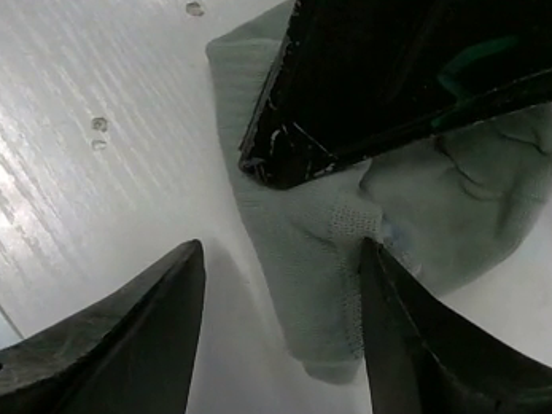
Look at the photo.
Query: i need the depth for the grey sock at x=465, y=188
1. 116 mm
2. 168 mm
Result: 2
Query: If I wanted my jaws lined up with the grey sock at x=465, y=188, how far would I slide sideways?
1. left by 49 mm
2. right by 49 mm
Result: 2
